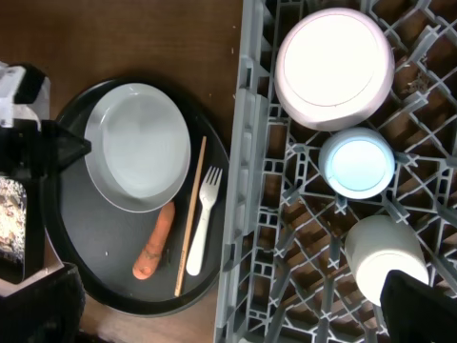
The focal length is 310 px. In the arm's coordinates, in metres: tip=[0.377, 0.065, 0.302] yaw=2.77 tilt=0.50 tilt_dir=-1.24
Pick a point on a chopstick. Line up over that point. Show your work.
Chopstick: pixel (203, 149)
Spot straight below the gripper: (311, 187)
Offset right in the image ≈ -0.147 m
Offset up in the image ≈ 0.047 m
Image right, in the arm's axes = (cos(yaw), sin(yaw)) = (cos(2.77), sin(2.77)) = (-0.932, 0.363)
Image up, in the arm's axes = (-sin(yaw), cos(yaw)) = (-0.363, -0.932)
Move = offset right * image right + offset up * image up = -0.147 * (-0.932, 0.363) + 0.047 * (-0.363, -0.932) = (0.120, -0.097) m
New position = tip + move = (0.377, 0.065) + (0.120, -0.097) = (0.497, -0.032) m
Distance to move = sqrt(0.120^2 + (-0.097)^2) = 0.154 m
Lined up before the move (within 0.02 m)? 0.154 >= 0.02, so no
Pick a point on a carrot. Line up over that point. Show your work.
Carrot: pixel (146, 266)
Spot straight below the gripper: (311, 187)
Offset right in the image ≈ -0.230 m
Offset up in the image ≈ -0.123 m
Image right, in the arm's axes = (cos(yaw), sin(yaw)) = (cos(2.77), sin(2.77)) = (-0.932, 0.363)
Image up, in the arm's axes = (-sin(yaw), cos(yaw)) = (-0.363, -0.932)
Move = offset right * image right + offset up * image up = -0.230 * (-0.932, 0.363) + (-0.123) * (-0.363, -0.932) = (0.259, 0.031) m
New position = tip + move = (0.377, 0.065) + (0.259, 0.031) = (0.636, 0.096) m
Distance to move = sqrt(0.259^2 + 0.031^2) = 0.261 m
Lined up before the move (within 0.02 m)? 0.261 >= 0.02, so no
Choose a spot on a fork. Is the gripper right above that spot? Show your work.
Fork: pixel (208, 190)
Spot straight below the gripper: (311, 187)
Offset right in the image ≈ -0.136 m
Offset up in the image ≈ -0.009 m
Image right, in the arm's axes = (cos(yaw), sin(yaw)) = (cos(2.77), sin(2.77)) = (-0.932, 0.363)
Image up, in the arm's axes = (-sin(yaw), cos(yaw)) = (-0.363, -0.932)
Move = offset right * image right + offset up * image up = -0.136 * (-0.932, 0.363) + (-0.009) * (-0.363, -0.932) = (0.130, -0.041) m
New position = tip + move = (0.377, 0.065) + (0.130, -0.041) = (0.507, 0.024) m
Distance to move = sqrt(0.130^2 + (-0.041)^2) = 0.136 m
Lined up (within 0.02 m)? 0.136 >= 0.02, so no
